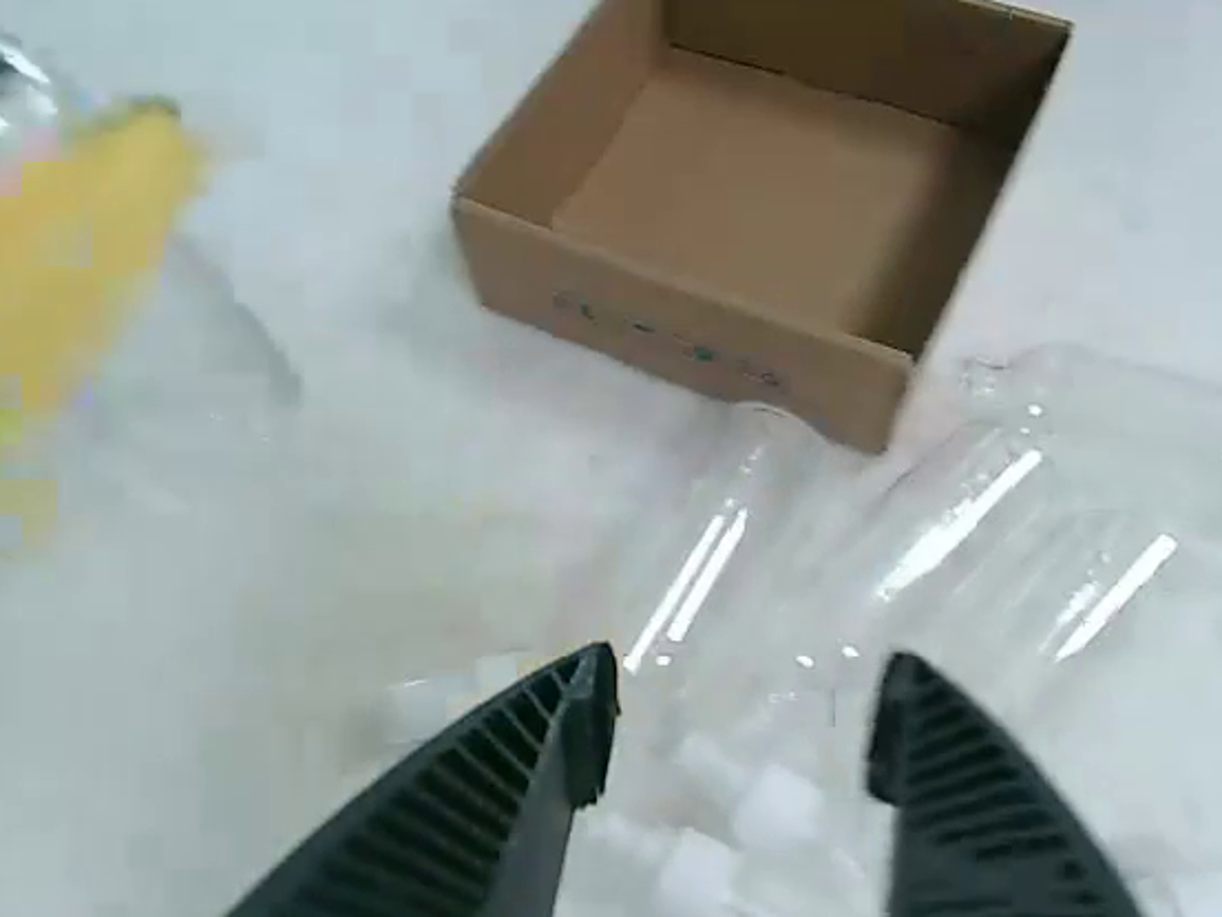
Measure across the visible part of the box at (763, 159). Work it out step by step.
True size: about 16.5 cm
Edges: (543, 71), (974, 244)
Apparent size = sqrt((974 - 543)^2 + (244 - 71)^2) = 464 px
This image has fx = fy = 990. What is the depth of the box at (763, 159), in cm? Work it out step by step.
Depth = focal length * true size / apparent size = 990 * 16.5 / 464 = 35.2 cm
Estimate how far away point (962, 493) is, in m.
0.317
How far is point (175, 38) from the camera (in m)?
0.433
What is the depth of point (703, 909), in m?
0.266
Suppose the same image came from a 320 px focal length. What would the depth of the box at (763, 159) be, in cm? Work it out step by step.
Depth = focal length * true size / apparent size = 320 * 16.5 / 464 = 11.4 cm
